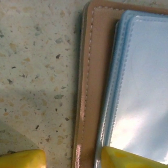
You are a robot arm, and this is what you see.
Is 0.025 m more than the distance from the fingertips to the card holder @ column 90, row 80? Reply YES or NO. NO
